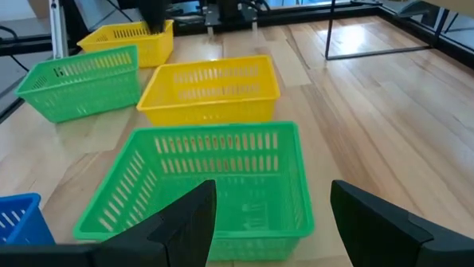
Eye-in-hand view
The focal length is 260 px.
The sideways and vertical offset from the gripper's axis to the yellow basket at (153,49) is 7.5 inches left and 2.1 inches up.
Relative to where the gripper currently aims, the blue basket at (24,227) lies 6.4 inches left and 2.2 inches down.
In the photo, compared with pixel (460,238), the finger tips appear higher.
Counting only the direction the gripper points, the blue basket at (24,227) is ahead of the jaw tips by 1.8 inches.
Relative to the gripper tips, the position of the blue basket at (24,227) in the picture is lower.
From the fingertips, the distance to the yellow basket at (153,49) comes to 17.5 inches.
